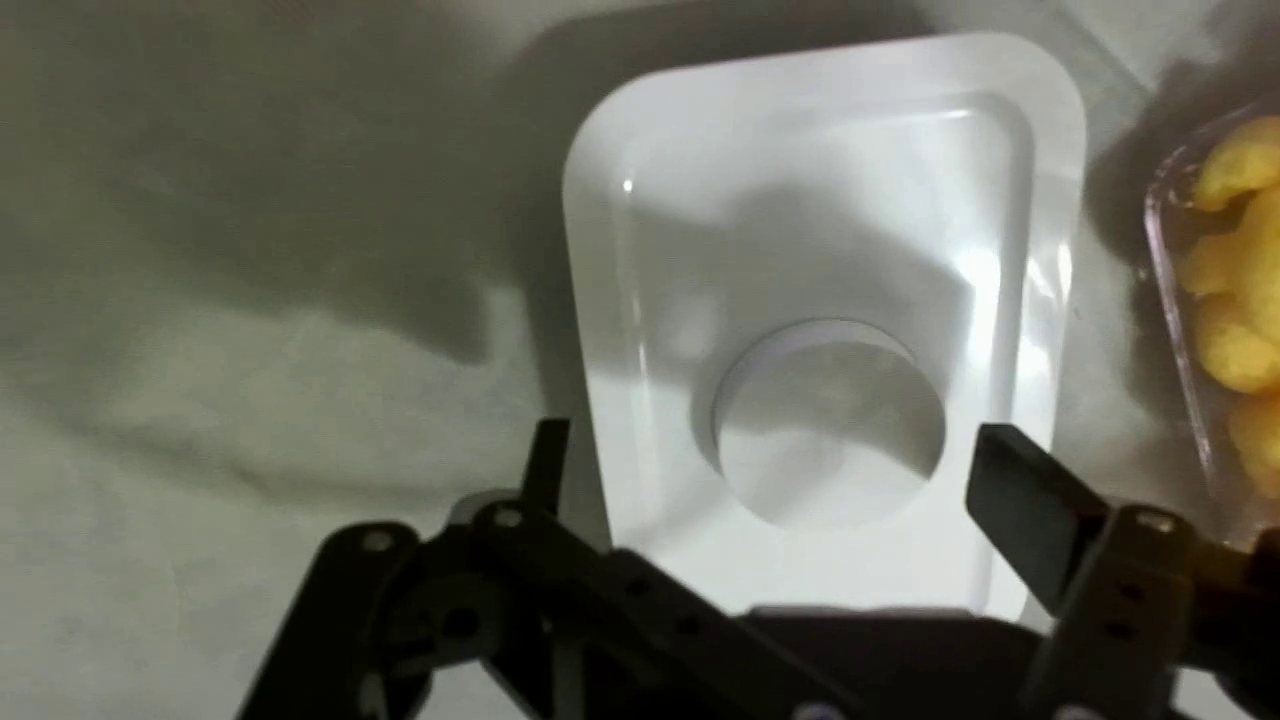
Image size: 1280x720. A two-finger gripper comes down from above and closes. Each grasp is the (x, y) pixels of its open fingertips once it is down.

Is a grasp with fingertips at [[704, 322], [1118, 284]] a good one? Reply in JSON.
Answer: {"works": false, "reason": "slips"}

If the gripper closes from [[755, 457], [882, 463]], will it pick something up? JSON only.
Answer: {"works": false, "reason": "too_narrow"}

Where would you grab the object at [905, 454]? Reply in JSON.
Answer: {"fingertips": [[682, 485], [983, 371]]}

